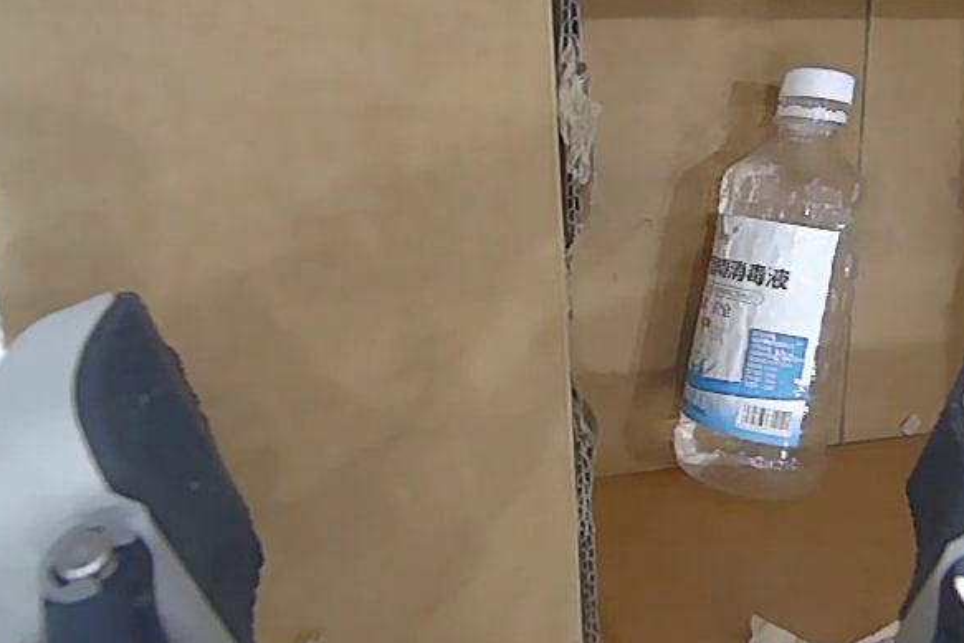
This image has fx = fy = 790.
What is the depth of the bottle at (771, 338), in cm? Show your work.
Real size ≈ 18.2 cm
Opposite edges: (742, 495), (823, 68)
Size in pixels = √((823 − 742)² + (495 − 68)²) = 435 px
Depth = focal length × real size ÷ size in pixels = 790 × 18.2 ÷ 435 = 33.1 cm
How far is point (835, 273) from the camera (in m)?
0.323
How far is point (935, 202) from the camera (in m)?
0.389
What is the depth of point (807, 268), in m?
0.313
